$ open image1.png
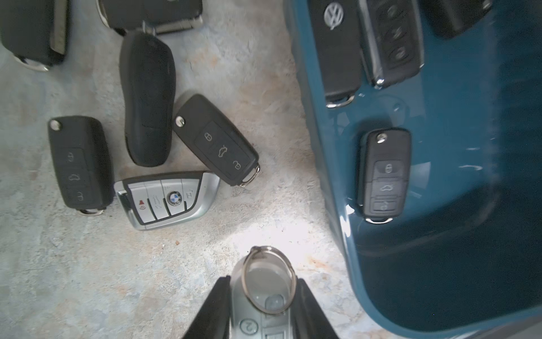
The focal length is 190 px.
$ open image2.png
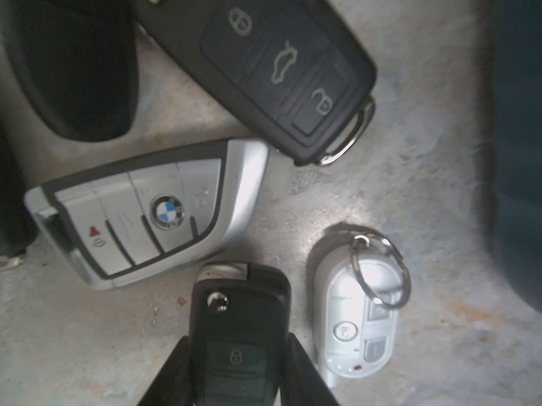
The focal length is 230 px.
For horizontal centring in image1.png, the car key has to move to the right.
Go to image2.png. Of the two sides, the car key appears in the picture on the left.
